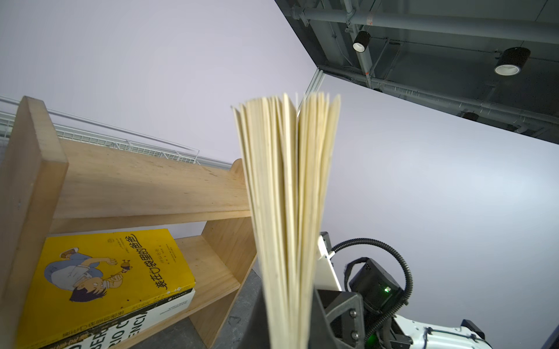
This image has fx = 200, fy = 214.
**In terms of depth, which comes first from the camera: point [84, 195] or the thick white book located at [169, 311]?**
point [84, 195]

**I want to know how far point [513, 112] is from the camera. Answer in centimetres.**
245.4

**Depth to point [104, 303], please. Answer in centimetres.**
26.9

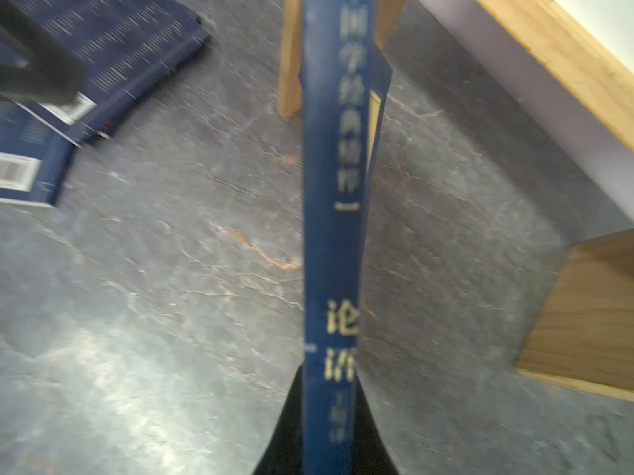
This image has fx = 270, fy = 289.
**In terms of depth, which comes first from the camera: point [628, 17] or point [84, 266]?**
point [628, 17]

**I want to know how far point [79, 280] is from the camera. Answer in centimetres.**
23.3

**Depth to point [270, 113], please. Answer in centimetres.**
31.5

